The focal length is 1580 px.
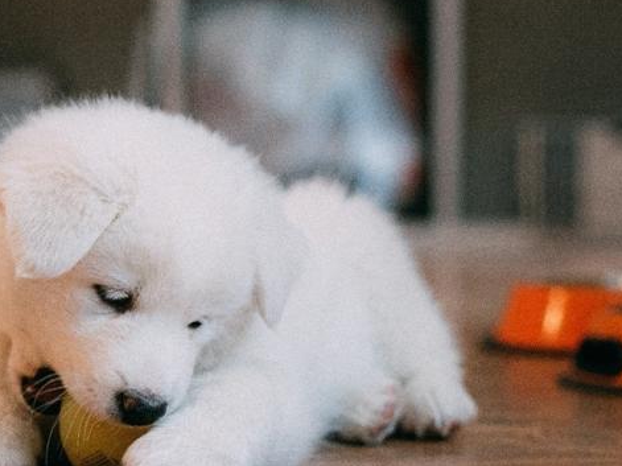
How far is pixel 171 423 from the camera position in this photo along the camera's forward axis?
1.31m

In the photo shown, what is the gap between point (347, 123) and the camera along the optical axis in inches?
179

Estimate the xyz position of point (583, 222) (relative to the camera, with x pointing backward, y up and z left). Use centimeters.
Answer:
(-446, 3, -76)

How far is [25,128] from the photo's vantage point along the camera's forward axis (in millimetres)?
1484

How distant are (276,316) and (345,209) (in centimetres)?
51

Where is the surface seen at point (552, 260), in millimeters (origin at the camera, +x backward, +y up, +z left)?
(-3930, -69, -598)

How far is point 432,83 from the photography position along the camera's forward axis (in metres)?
4.43

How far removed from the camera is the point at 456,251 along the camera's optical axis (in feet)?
14.0

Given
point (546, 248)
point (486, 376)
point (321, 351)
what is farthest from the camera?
point (546, 248)

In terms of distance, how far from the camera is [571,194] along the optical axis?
450 centimetres

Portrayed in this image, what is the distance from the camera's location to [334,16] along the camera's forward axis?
4.54 metres

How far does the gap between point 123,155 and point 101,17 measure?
11.6ft

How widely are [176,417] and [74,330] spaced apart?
0.37ft

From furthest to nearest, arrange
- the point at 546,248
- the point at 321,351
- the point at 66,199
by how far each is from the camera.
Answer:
the point at 546,248, the point at 321,351, the point at 66,199

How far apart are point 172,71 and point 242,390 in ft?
10.4

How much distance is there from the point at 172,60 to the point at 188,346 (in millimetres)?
3214

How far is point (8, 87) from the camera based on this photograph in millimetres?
4638

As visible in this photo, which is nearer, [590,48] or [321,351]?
[321,351]

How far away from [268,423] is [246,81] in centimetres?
321

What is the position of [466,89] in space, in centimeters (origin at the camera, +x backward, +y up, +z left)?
(-476, 43, -47)

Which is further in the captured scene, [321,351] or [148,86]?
[148,86]

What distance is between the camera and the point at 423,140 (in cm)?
451

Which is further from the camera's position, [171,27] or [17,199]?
[171,27]
